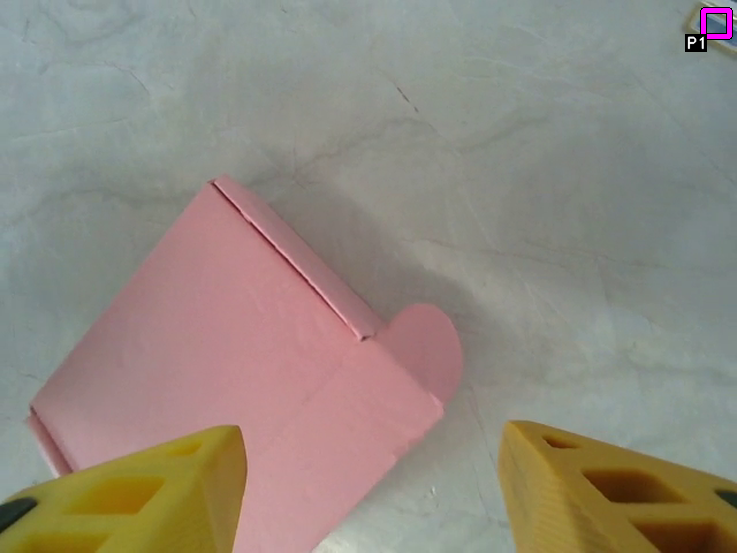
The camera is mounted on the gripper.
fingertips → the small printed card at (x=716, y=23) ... 20.7 centimeters
